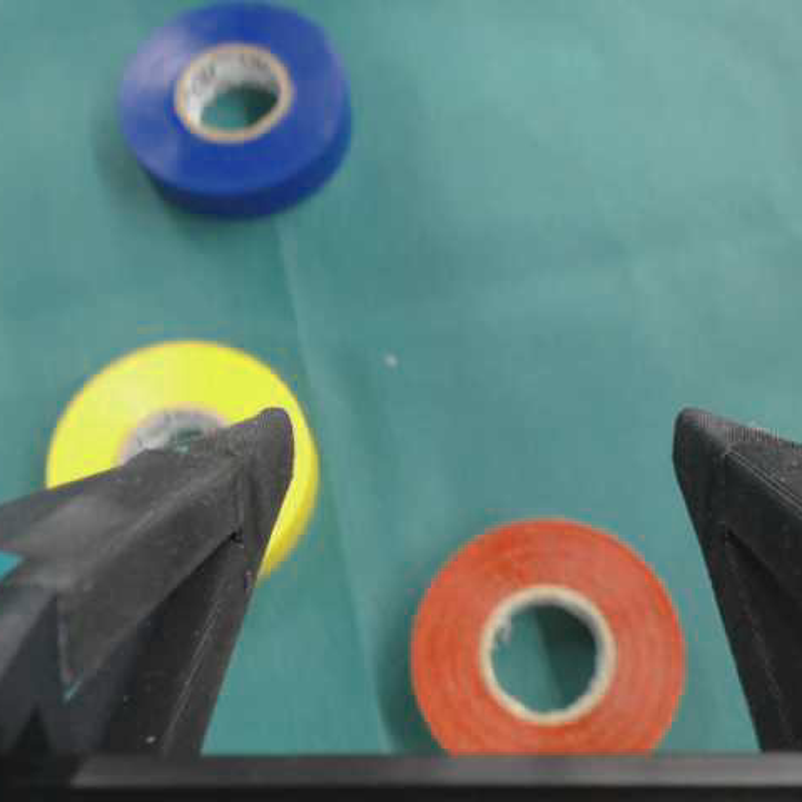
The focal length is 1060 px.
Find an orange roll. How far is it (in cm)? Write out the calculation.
Pixel: (450, 635)
Endpoints: (411, 636), (682, 636)
Span in the image = 682 − 411 = 271 px
Physical span ≈ 7.5 cm
Distance from the camera = focal length × physical span ÷ span in the image = 1060 × 7.5 ÷ 271 = 29.3 cm
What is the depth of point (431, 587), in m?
0.298
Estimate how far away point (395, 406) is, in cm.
33.4
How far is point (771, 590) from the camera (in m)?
0.137
